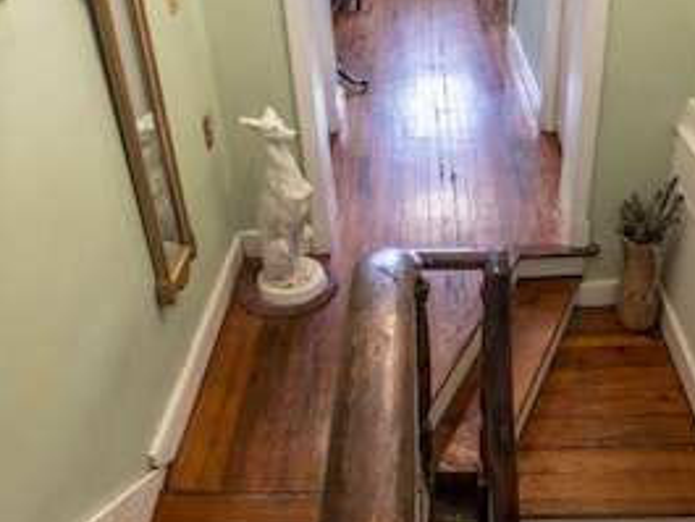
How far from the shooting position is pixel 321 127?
2938 mm

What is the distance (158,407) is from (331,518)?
1806mm

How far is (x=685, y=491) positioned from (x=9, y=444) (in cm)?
182

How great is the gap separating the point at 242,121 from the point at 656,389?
1.70m

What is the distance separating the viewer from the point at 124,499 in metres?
2.08

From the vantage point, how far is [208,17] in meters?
2.67

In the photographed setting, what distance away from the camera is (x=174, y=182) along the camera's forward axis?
2.36 metres

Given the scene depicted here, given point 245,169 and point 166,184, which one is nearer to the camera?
point 166,184

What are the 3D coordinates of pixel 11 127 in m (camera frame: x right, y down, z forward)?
(-0.64, -0.26, 1.51)

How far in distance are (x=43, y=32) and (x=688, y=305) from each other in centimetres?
210

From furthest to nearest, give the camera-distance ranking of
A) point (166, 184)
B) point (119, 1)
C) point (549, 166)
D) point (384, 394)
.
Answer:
point (549, 166), point (166, 184), point (119, 1), point (384, 394)

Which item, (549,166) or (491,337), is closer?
(491,337)

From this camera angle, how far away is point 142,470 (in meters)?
2.23

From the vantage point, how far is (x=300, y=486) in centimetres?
231

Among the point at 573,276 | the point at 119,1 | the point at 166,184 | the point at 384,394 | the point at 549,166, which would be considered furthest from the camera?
the point at 549,166

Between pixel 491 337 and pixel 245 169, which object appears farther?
pixel 245 169

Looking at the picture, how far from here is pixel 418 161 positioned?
12.2ft

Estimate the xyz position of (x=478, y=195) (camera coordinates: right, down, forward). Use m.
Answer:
(0.60, -0.30, 3.38)

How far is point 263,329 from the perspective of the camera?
2.91 metres

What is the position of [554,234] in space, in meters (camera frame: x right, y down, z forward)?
(0.84, -0.11, 3.01)

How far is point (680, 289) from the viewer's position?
2586 millimetres

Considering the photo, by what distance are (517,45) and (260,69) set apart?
8.12ft

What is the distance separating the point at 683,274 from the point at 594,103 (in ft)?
2.20
